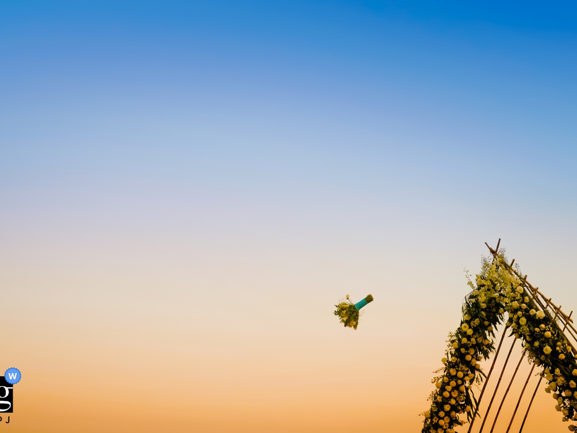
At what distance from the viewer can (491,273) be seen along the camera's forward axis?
11200 millimetres

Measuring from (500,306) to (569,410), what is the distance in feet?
7.66

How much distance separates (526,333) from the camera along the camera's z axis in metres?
10.4

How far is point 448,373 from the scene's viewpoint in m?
11.1

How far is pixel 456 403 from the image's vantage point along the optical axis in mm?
11135

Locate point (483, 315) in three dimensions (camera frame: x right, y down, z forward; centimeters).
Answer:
(425, 215, 1101)

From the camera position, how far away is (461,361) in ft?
36.6

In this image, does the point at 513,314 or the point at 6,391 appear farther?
the point at 6,391

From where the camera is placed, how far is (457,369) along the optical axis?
36.4ft

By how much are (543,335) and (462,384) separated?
202 centimetres

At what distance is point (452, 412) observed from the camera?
11.1 metres

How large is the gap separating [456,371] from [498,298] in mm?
1836

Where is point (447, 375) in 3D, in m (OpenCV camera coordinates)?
(3.50, 3.50, 11.13)

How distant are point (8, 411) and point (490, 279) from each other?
13305 mm

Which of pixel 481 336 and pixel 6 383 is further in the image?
pixel 6 383

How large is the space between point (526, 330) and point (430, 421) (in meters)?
2.98

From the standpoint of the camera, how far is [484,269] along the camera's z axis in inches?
450

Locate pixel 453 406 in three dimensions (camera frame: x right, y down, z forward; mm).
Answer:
(3606, 4158, 11097)

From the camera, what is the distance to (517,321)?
34.6ft

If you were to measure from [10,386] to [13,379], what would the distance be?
0.69ft
